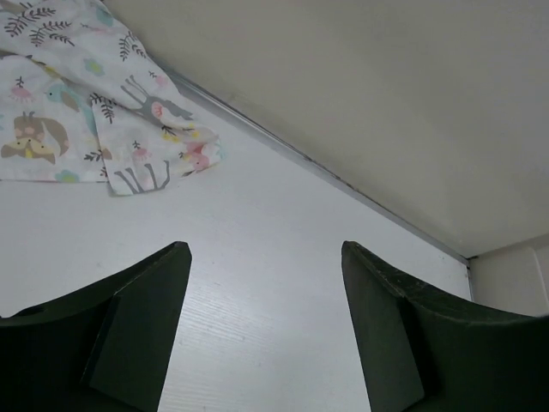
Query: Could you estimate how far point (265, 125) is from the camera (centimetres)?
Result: 63 centimetres
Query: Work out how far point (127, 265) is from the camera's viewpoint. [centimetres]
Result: 39 centimetres
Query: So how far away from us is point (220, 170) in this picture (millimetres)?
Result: 527 millimetres
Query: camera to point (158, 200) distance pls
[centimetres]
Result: 45 centimetres
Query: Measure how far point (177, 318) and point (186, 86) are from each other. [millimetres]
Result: 506 millimetres
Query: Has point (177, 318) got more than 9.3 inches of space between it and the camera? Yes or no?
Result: no
